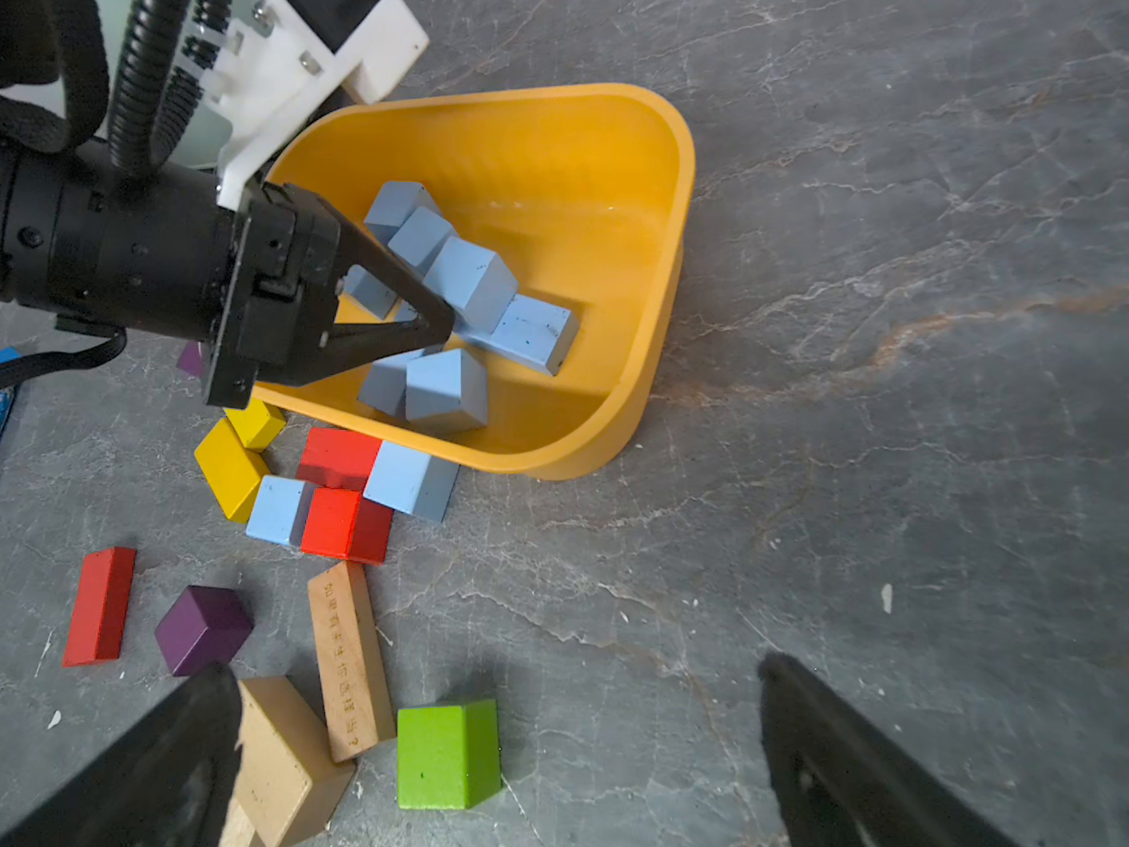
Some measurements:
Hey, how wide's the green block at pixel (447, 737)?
Just about 3.8cm.
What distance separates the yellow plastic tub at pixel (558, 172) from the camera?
Approximately 28.2cm.
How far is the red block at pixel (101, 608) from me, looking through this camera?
31.8cm, roughly.
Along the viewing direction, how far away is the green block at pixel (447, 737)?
19.8cm from the camera.
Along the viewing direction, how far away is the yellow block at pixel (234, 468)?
31.6cm or so.
